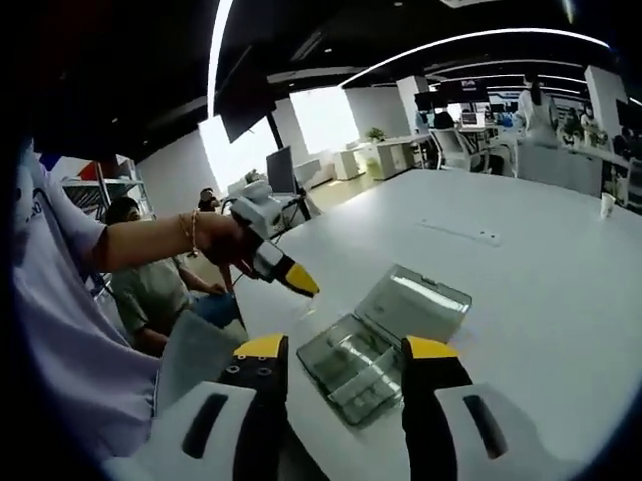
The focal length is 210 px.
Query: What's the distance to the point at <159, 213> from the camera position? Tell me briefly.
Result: Approximately 3.05 m.
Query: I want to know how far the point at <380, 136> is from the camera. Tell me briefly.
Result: The depth is 4.23 m.
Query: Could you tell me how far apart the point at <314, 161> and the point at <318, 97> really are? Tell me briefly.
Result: Estimated: 3.09 m.
